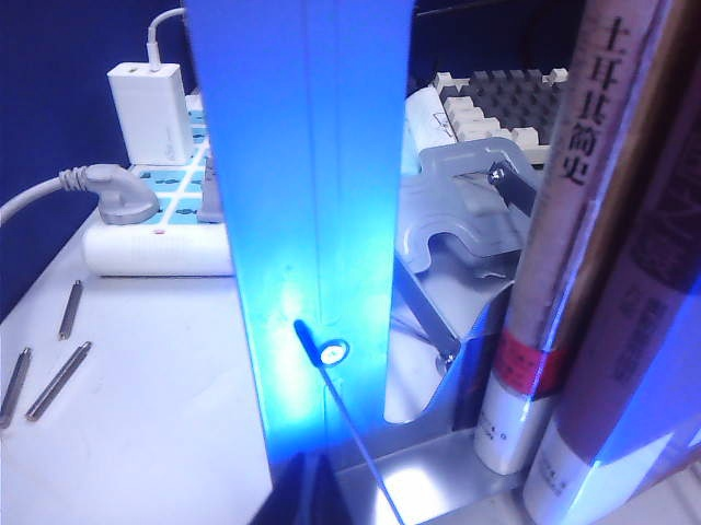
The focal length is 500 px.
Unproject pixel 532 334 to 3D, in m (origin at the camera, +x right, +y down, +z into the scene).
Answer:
(0.053, 0.022, 0.152)

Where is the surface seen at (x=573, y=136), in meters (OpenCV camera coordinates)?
(0.052, -0.031, 0.122)

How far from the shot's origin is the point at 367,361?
13.7 centimetres

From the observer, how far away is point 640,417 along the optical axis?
14.6 centimetres

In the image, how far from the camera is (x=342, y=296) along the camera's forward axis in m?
0.118

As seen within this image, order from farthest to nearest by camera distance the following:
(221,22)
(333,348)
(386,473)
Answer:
1. (386,473)
2. (333,348)
3. (221,22)

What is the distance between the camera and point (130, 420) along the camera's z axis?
0.780 ft

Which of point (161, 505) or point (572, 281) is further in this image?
point (161, 505)

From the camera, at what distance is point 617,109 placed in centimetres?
11.0

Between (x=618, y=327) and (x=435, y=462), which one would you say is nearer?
(x=618, y=327)

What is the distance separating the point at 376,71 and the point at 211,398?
0.677ft

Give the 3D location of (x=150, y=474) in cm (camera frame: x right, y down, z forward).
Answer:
(-9.1, 9.2, 21.7)

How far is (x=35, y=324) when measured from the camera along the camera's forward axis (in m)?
0.286

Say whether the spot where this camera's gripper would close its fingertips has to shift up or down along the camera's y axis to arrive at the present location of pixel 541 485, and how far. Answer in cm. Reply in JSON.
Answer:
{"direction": "down", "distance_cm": 4.2}

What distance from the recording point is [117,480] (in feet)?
0.701

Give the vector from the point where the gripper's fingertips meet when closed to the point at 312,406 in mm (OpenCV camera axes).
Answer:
(-4, 2, 45)

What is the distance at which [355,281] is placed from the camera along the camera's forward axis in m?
0.116

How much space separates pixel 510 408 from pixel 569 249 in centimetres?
6.9

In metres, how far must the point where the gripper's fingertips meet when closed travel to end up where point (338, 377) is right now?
0.043

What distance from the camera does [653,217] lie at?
12.2 cm

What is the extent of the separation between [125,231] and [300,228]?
0.802 ft

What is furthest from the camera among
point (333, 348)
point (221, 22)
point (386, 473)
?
point (386, 473)

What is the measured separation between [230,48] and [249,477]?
19.1 cm

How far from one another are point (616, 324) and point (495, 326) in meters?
0.043

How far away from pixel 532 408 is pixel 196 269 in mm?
223

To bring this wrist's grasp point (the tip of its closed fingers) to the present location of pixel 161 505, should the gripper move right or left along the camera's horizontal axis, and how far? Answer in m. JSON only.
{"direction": "left", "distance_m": 0.072}

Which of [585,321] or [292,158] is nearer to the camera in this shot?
[292,158]
